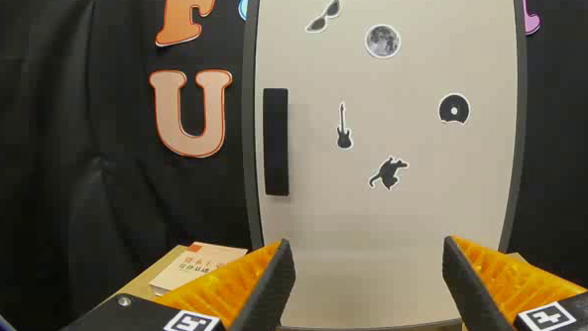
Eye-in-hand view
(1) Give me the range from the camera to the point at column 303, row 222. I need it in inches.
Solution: Around 16.0 in.
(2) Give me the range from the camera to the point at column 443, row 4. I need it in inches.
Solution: Around 12.1 in.
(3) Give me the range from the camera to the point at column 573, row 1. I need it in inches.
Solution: Around 25.9 in.
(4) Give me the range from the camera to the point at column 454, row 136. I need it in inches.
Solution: Around 13.8 in.
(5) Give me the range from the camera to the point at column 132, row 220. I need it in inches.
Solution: Around 43.4 in.
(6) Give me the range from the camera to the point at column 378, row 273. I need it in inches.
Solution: Around 16.4 in.
